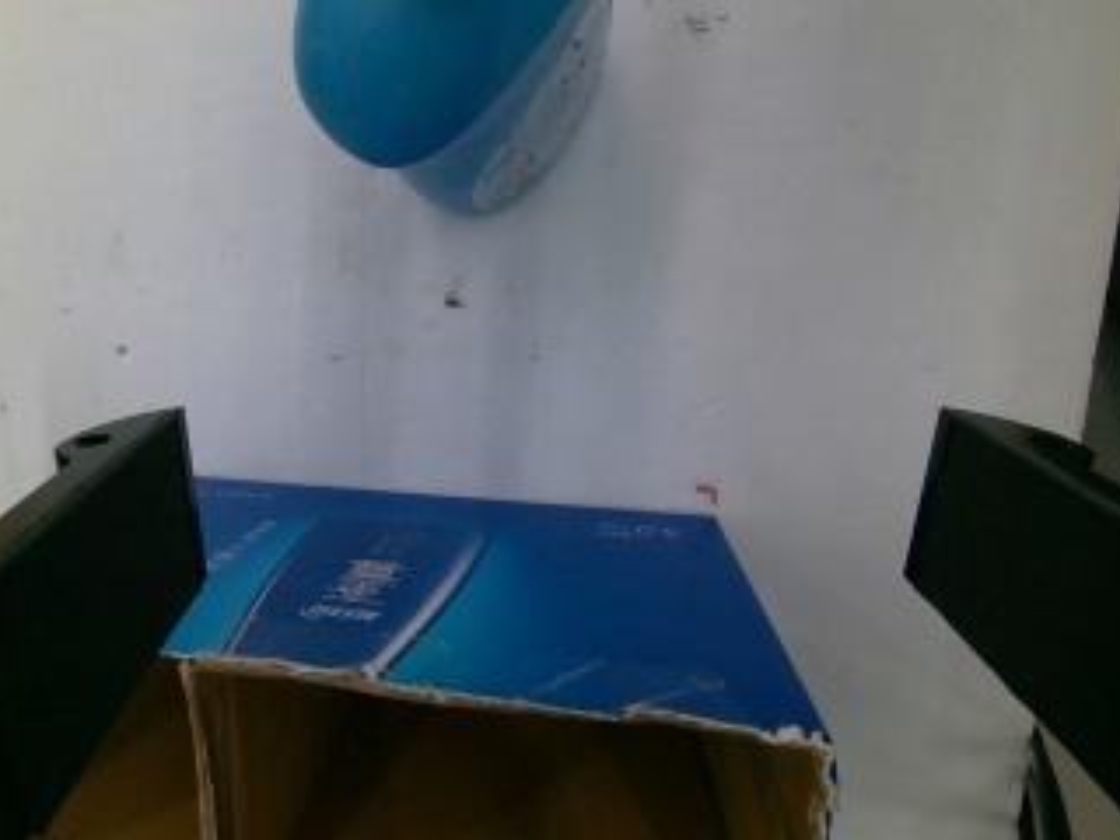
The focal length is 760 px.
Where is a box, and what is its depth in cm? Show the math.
Pixel: (484, 670)
Endpoints: (180, 659), (785, 659)
Size in the image = 785 - 180 = 605 px
Real size ≈ 15.3 cm
Distance from the camera = focal length · real size / size in the image = 760 · 15.3 / 605 = 19.2 cm
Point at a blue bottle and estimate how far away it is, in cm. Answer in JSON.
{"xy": [446, 82], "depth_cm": 15.5}
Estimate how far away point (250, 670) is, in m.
0.183
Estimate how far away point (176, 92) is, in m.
0.322
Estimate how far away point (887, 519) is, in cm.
31.7
